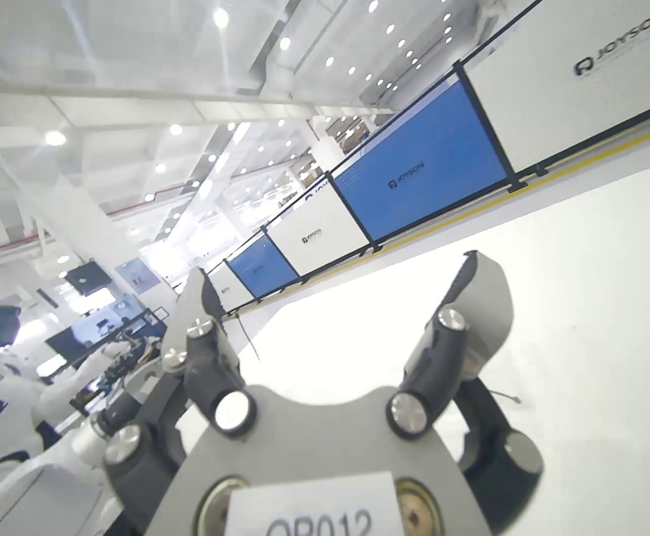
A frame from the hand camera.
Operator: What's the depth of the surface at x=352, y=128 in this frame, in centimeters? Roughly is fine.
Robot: About 714 cm.
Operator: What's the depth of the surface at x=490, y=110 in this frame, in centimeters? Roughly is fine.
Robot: About 174 cm.
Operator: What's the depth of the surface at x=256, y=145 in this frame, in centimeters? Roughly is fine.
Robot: About 689 cm.
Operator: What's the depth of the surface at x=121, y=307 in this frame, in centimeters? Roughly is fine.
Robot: About 386 cm.
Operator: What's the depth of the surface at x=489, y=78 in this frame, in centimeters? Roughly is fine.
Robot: About 164 cm.
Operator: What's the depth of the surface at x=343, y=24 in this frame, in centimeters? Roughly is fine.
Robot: About 597 cm.
